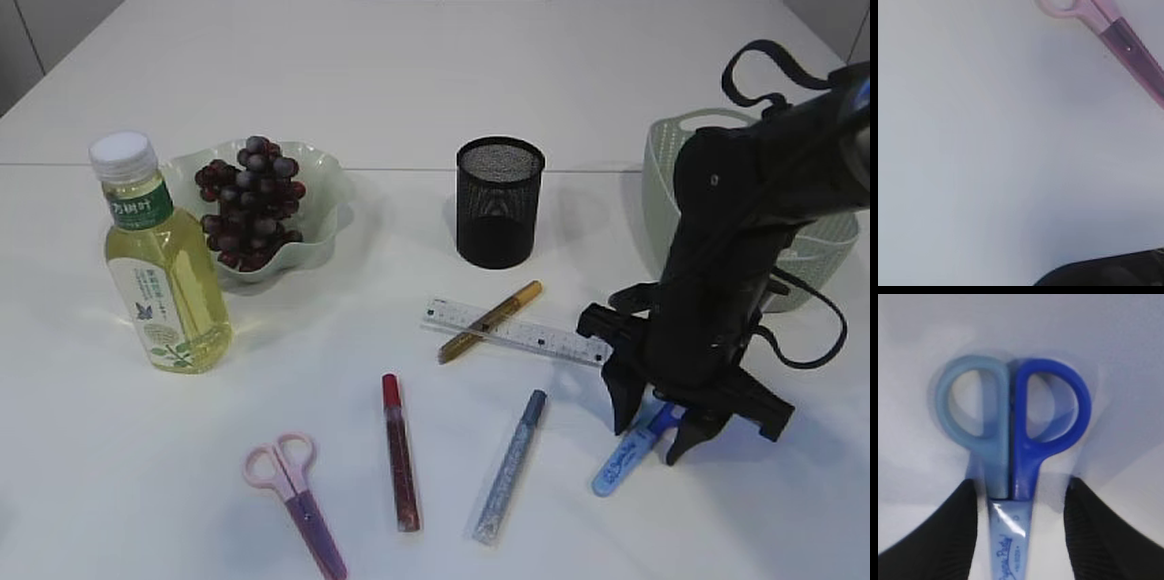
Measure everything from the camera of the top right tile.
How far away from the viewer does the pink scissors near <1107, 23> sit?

Approximately 38.6 cm.

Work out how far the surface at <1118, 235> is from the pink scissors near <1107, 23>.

Approximately 13.6 cm.

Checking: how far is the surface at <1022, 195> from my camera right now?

Approximately 36.7 cm.

